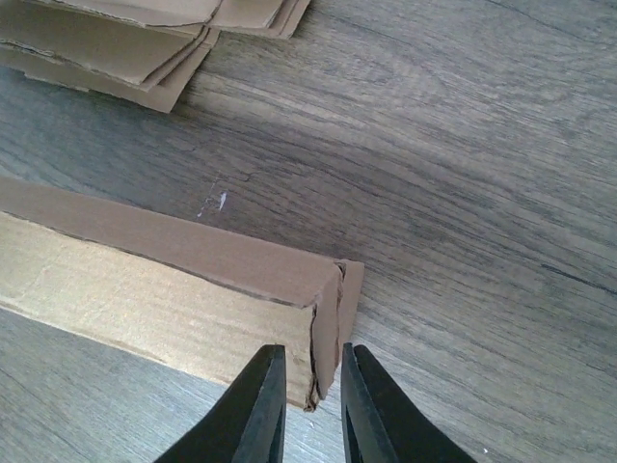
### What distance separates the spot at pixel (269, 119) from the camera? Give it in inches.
9.6 inches

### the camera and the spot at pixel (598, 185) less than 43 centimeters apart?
Yes

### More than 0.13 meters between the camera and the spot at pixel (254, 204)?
Yes

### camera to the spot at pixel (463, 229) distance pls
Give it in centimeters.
21.2 centimeters

